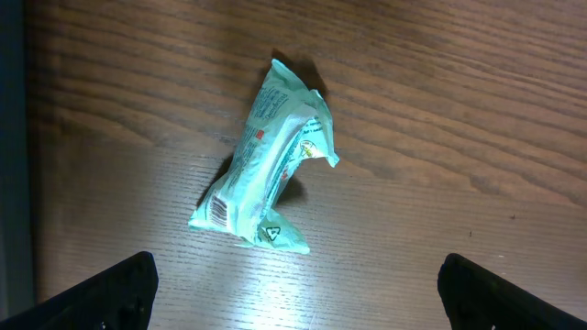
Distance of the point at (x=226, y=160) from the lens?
21.3 centimeters
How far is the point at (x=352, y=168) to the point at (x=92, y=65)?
18.9 centimeters
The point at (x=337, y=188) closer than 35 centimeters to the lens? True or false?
true
